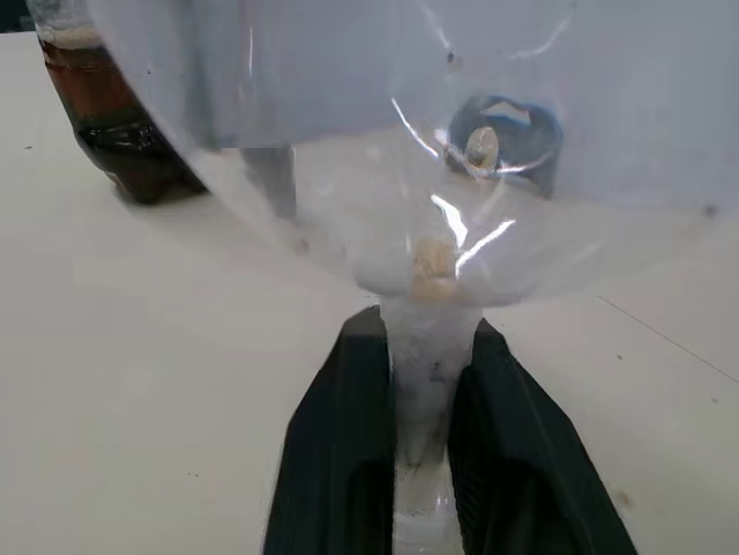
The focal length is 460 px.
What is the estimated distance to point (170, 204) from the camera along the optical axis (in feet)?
0.832

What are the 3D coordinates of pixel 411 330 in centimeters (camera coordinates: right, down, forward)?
(0.8, 0.9, 7.3)

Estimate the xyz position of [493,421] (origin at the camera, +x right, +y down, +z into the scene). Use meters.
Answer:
(0.018, 0.020, 0.063)

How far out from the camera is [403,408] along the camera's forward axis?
0.244 feet

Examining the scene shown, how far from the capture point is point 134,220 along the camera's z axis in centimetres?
24.2

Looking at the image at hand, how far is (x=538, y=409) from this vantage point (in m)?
0.065

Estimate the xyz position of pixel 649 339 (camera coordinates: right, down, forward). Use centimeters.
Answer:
(12.0, 2.7, 18.9)

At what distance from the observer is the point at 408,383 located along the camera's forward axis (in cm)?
7.2

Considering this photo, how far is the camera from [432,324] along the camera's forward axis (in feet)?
0.240

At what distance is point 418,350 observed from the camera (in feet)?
0.234

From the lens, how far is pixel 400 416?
0.075 m

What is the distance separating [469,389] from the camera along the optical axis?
0.223 feet
